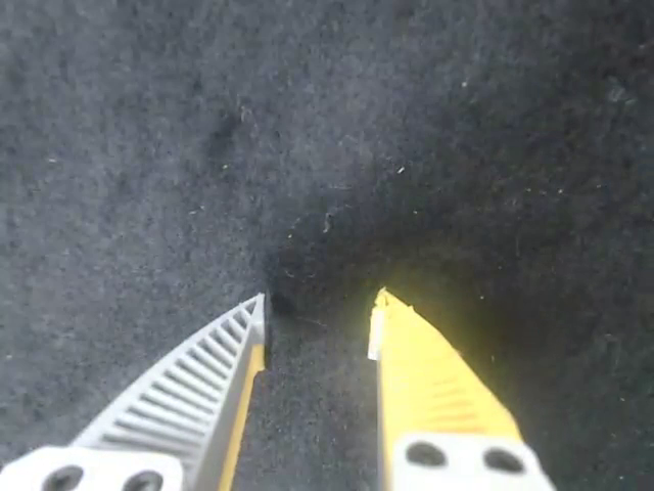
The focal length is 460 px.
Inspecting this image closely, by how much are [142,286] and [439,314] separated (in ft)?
0.263

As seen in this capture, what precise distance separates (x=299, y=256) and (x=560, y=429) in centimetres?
9.3

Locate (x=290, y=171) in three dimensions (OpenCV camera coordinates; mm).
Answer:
(-6, -17, 114)

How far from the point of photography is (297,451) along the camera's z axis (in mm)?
141

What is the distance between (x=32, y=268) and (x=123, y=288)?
0.024 m

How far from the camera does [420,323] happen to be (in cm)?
10.8

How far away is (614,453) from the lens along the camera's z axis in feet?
0.459

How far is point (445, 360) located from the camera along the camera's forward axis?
9.6cm

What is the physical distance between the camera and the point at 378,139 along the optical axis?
4.38 inches

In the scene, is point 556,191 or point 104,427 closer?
point 104,427

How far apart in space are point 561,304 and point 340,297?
5.9cm

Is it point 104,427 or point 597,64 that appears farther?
point 597,64

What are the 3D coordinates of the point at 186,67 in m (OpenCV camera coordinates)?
(-0.029, -0.039, 0.106)

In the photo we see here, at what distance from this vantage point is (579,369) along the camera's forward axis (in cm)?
13.1

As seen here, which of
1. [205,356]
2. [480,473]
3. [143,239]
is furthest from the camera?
[143,239]

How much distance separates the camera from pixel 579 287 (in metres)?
0.123

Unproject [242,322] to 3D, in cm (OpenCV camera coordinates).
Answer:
(-1.8, 2.0, 11.2)

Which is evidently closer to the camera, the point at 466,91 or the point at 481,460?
the point at 481,460

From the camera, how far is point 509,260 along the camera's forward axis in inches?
4.74

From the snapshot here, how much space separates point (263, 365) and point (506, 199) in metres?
0.072

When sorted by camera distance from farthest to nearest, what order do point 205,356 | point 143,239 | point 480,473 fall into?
point 143,239, point 205,356, point 480,473

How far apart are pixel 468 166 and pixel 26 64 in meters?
0.106

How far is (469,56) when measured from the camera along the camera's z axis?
0.105 meters
